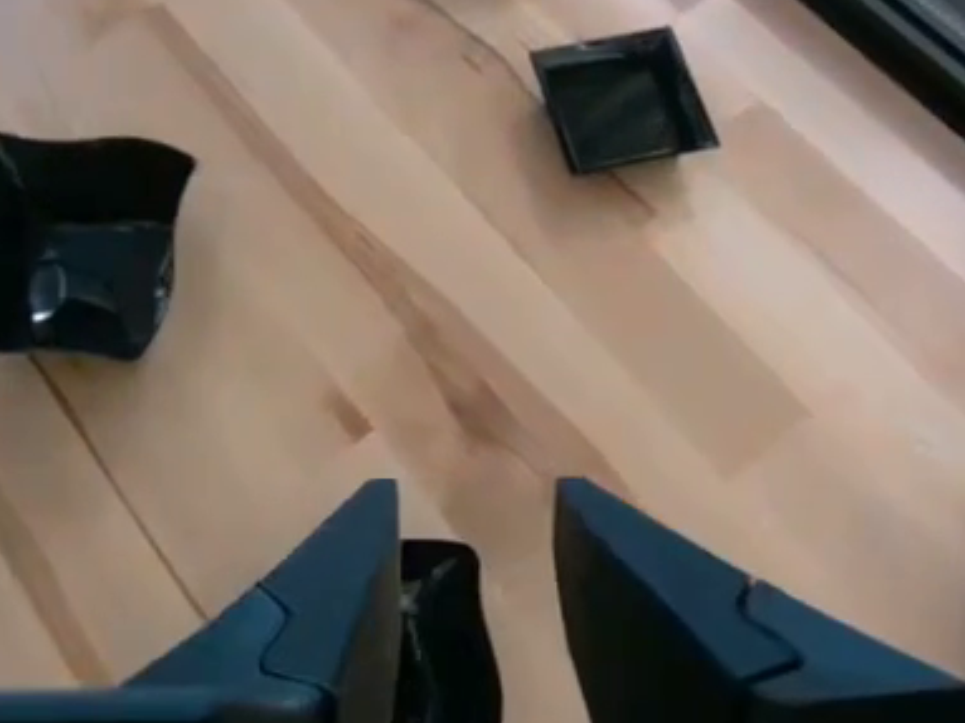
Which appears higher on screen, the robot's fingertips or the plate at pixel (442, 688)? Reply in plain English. The robot's fingertips are higher in the shot.
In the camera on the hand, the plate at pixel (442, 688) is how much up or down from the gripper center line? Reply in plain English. To line the gripper up with the plate at pixel (442, 688) in its own frame, it must move 0.119 metres down.
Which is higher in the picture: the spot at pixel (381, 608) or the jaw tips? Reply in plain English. In the picture, the jaw tips appear higher than the spot at pixel (381, 608).
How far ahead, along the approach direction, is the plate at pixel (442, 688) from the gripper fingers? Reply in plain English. Projected onto the approach axis, the distance from the fingertips to the plate at pixel (442, 688) comes to 0.105 metres.
